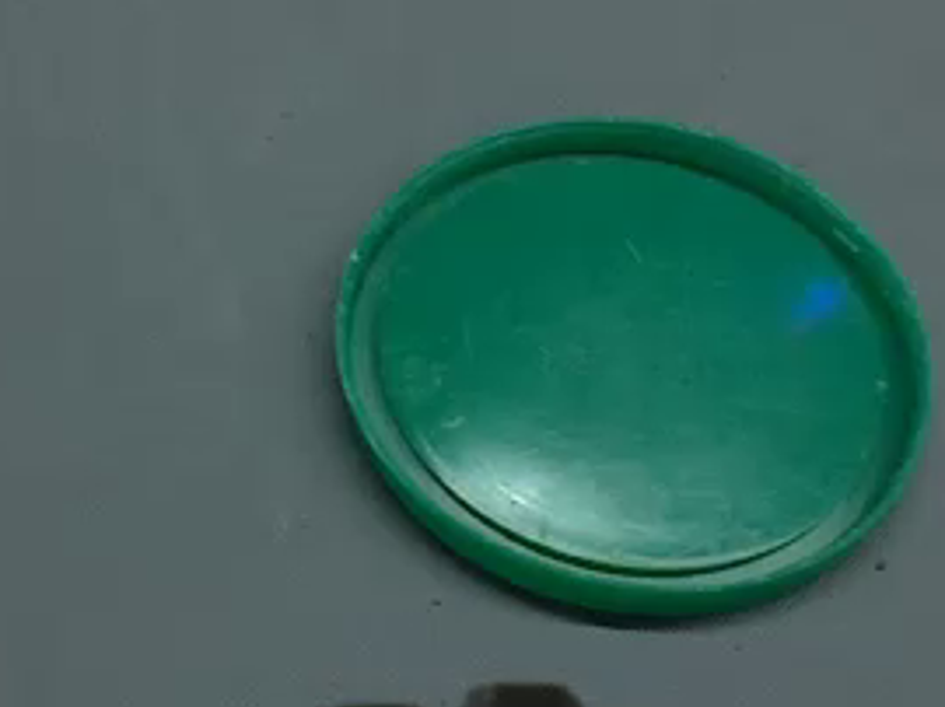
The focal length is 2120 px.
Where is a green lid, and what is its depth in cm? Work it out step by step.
Position in the image: (635, 362)
Edges: (341, 367), (929, 367)
Size in pixels = 929 − 341 = 588 px
Real size ≈ 8.9 cm
Depth = focal length × real size / size in pixels = 2120 × 8.9 / 588 = 32.1 cm
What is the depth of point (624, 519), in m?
0.30
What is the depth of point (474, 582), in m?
0.30
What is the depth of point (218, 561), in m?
0.30
